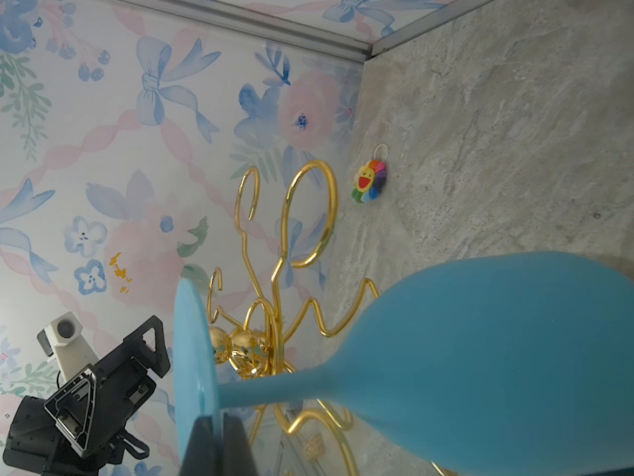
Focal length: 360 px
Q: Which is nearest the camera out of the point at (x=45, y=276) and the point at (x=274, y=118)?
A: the point at (x=45, y=276)
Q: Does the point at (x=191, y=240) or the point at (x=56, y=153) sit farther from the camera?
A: the point at (x=191, y=240)
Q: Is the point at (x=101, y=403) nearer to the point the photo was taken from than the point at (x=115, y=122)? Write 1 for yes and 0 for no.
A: 1
